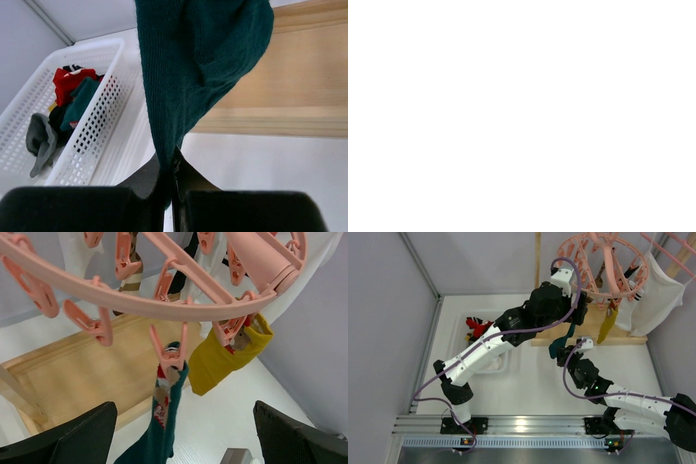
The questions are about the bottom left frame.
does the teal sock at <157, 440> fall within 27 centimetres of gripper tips yep
